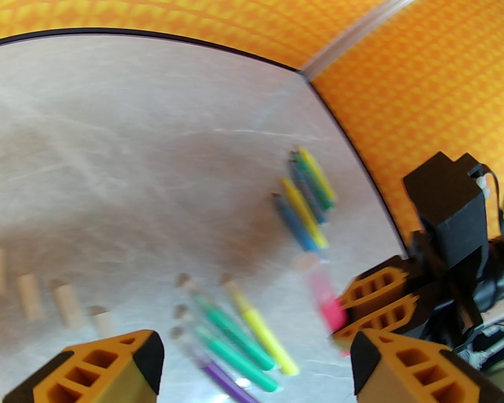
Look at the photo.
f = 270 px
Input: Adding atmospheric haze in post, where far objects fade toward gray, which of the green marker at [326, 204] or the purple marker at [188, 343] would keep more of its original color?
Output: the purple marker
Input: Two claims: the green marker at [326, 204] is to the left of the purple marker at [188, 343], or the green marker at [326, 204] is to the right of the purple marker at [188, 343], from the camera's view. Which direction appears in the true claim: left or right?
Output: right
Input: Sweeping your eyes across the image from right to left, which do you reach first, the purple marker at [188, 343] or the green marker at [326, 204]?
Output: the green marker
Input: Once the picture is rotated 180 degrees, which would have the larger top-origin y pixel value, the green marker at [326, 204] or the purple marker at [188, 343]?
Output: the green marker
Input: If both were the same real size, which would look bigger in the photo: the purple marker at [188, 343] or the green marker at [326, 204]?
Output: the purple marker
